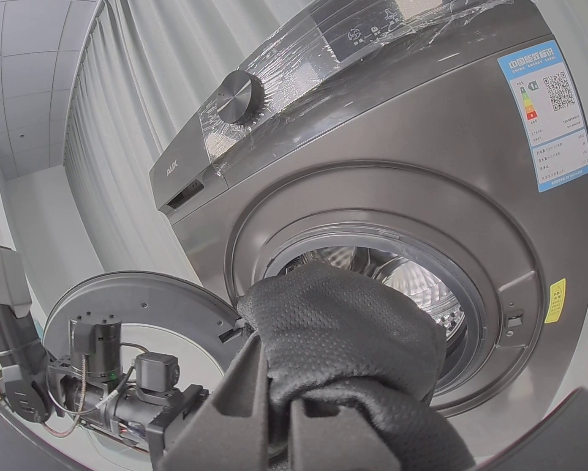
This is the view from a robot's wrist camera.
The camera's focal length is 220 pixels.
The z-distance from the camera to the surface at (293, 256) is 28.6 centimetres.
The cloth at (349, 332) sits 7.6 centimetres from the camera.
The camera sees the surface at (266, 66) at a depth of 18.9 centimetres.
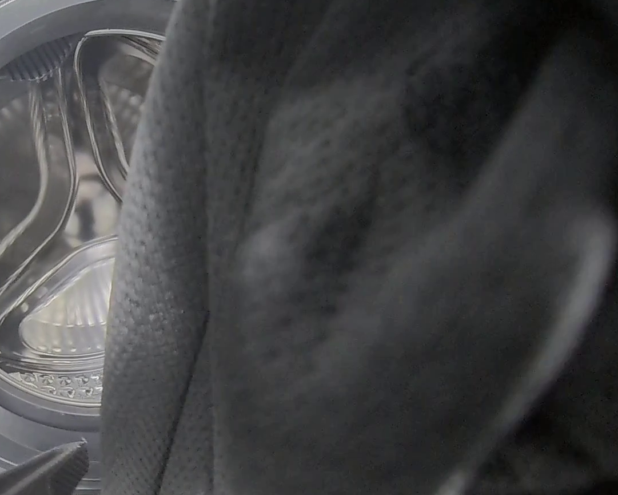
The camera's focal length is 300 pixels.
The z-distance from the camera to the surface at (10, 408) is 11.4 centimetres.
The surface at (63, 288) sits 31.8 centimetres from the camera.
The camera sees the surface at (0, 439) at a depth of 8.1 centimetres.
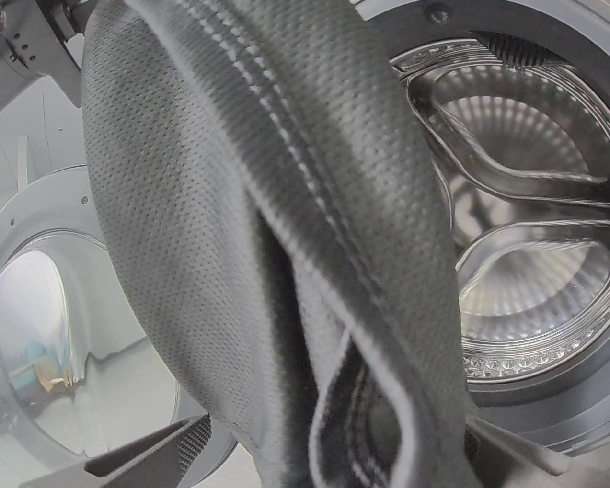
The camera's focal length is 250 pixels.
The z-distance from the camera to the surface at (121, 432) is 21.9 centimetres.
The surface at (110, 274) sits 23.6 centimetres from the camera.
The camera sees the surface at (539, 208) at a depth of 27.5 centimetres.
